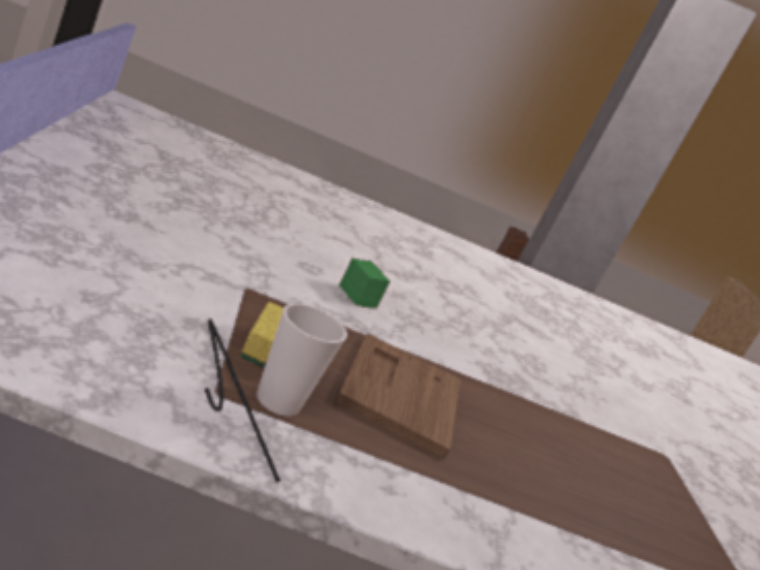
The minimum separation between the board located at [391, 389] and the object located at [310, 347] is 0.052 metres.
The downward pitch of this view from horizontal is 21 degrees.
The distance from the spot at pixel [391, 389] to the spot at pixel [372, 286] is 0.241 metres.
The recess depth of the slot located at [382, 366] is 0.008 metres.
